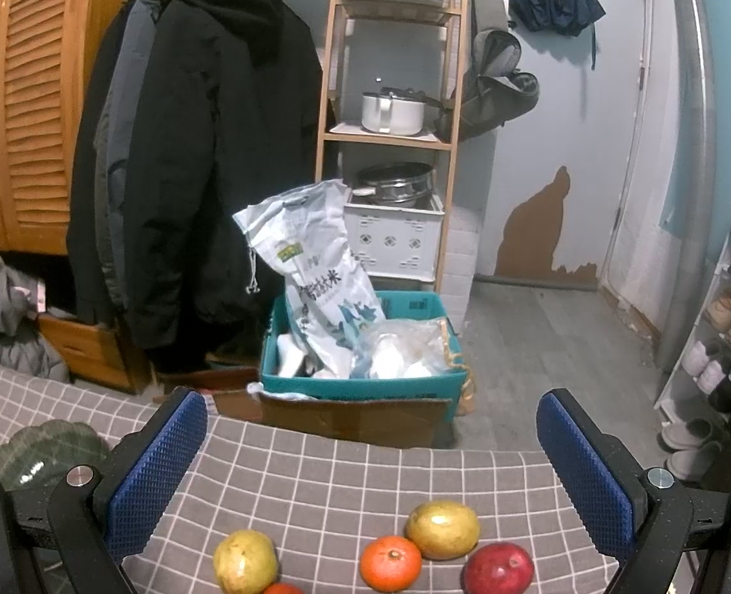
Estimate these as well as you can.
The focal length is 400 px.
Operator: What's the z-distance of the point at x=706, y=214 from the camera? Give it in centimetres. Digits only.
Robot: 100.4
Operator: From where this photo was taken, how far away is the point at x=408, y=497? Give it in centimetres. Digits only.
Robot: 43.2
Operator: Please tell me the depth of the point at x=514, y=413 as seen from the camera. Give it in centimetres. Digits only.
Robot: 106.0
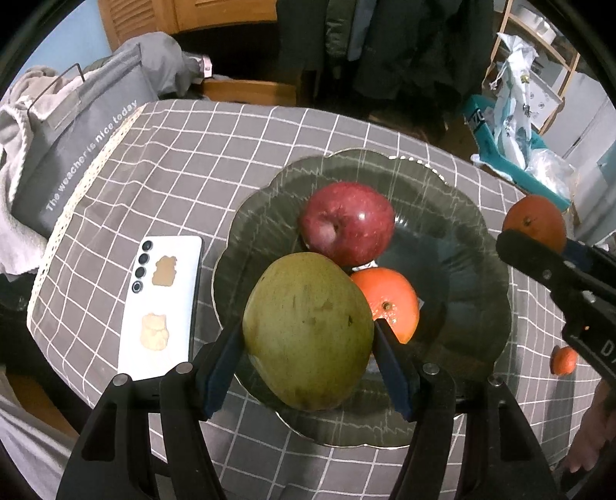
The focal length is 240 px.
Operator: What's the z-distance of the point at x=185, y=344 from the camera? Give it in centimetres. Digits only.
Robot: 16.4
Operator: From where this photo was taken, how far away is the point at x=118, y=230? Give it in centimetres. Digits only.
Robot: 20.3
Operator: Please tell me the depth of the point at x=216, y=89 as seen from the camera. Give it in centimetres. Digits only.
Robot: 57.7
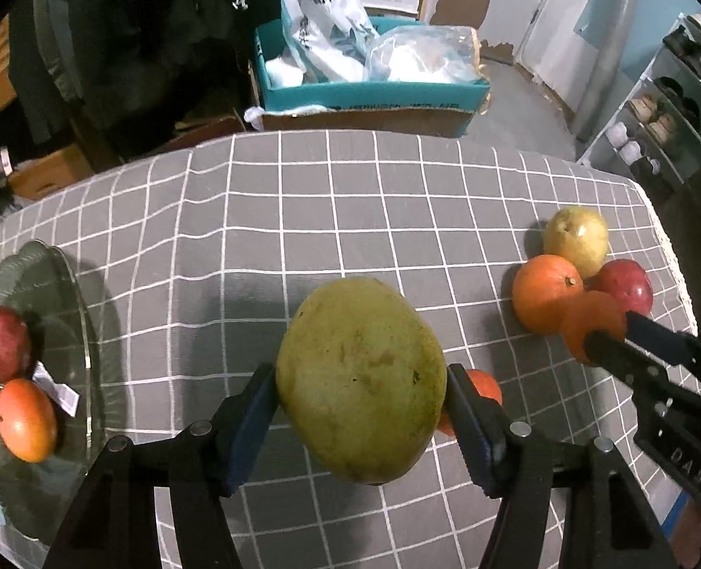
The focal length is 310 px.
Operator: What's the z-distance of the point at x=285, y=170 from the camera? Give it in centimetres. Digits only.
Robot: 23.0
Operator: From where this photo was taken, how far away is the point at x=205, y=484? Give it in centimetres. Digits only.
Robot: 5.1
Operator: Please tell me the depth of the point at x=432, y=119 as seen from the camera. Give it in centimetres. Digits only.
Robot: 42.6
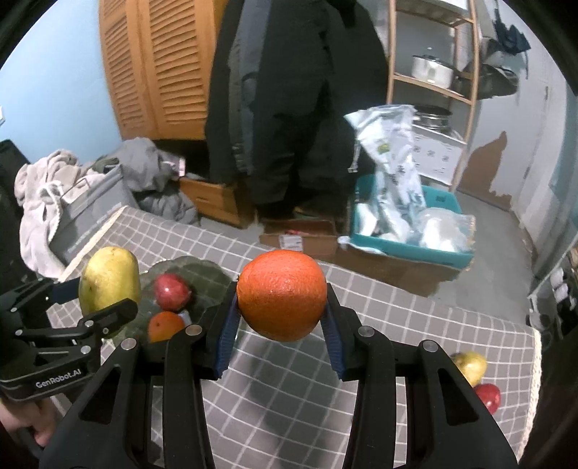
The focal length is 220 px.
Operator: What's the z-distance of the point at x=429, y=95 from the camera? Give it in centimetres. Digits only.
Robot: 63.7
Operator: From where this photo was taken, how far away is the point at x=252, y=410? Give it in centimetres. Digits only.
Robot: 22.2
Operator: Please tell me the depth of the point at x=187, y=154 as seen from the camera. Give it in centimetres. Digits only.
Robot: 101.5
